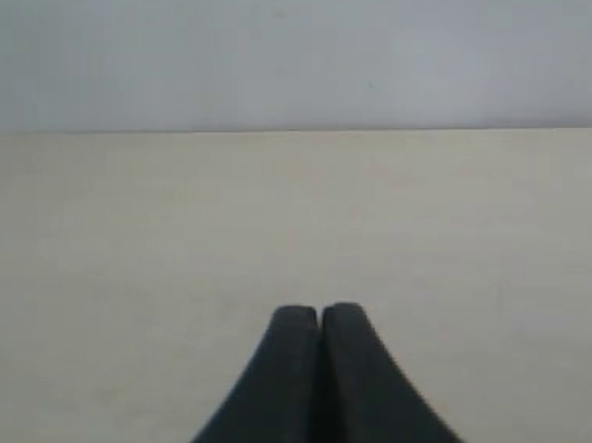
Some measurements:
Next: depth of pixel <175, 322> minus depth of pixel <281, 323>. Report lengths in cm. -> 43.8 centimeters
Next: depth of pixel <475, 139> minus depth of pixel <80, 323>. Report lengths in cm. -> 9.4 centimeters
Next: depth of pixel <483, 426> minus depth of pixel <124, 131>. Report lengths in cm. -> -49.6 centimeters
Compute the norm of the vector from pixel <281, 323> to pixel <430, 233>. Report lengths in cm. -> 46.7 centimeters
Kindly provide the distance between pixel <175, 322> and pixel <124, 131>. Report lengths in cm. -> 41.0 centimeters
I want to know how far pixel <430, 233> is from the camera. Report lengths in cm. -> 56.6 centimeters
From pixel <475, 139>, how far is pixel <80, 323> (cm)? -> 36.0 centimeters
